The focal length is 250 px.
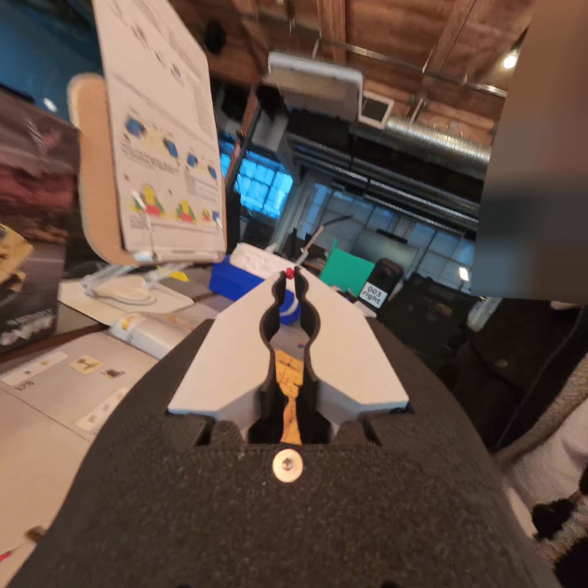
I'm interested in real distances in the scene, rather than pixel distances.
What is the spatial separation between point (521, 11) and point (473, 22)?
37.1 centimetres

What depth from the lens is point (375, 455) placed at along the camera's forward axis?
0.051 metres

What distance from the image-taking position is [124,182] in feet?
1.125

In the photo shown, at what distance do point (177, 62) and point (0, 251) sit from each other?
44.6cm

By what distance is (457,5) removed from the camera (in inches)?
78.18

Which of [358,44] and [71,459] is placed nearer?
[71,459]

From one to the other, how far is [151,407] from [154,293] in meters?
0.575

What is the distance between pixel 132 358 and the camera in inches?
12.78

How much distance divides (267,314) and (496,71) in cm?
431.4

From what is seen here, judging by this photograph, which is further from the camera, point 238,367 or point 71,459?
point 71,459

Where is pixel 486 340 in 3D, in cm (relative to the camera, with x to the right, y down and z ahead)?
(33.1, 8.0, 42.4)

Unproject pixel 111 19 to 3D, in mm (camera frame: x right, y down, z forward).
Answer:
(-239, -359, 323)

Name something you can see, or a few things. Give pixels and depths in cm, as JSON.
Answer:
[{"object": "model", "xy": [288, 375], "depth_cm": 34.6}, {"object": "blue bin", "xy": [235, 279], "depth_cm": 70.5}, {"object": "stand", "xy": [159, 143], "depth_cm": 40.1}]

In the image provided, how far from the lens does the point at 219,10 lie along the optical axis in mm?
3444

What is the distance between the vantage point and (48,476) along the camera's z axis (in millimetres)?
193

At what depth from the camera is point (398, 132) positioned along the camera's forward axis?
324.1 centimetres

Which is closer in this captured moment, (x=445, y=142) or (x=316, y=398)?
(x=316, y=398)

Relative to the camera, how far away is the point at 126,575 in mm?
37
